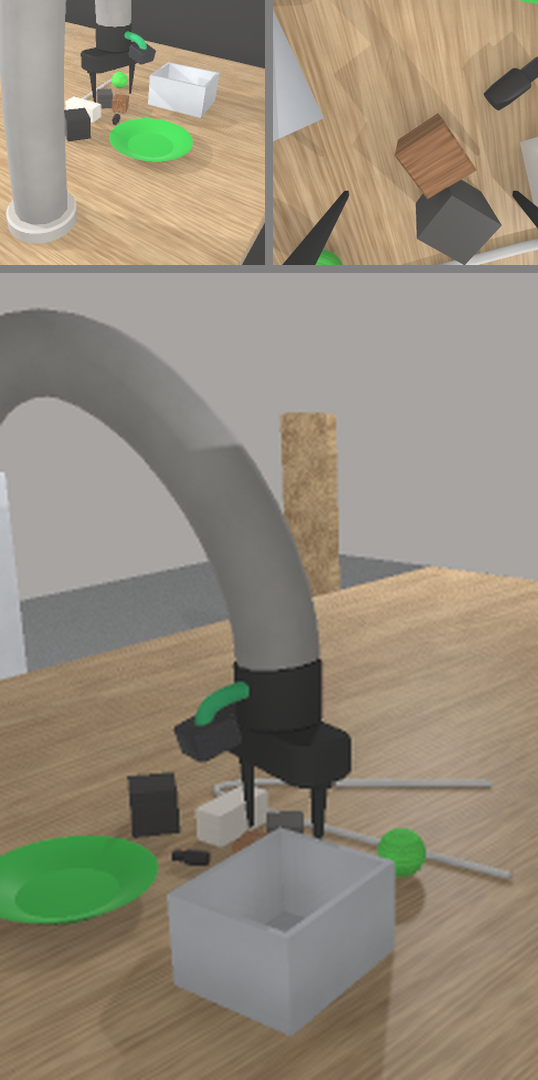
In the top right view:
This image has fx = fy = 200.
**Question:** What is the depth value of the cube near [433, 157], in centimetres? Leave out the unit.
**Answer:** 9.8

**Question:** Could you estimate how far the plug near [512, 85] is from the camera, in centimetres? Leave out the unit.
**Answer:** 10.4

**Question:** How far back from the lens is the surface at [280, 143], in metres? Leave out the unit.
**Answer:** 0.130

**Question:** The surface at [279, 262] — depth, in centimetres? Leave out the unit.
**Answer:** 15.6

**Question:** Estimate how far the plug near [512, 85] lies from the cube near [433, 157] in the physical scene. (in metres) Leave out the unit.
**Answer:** 0.056

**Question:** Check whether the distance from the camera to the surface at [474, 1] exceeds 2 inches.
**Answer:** yes

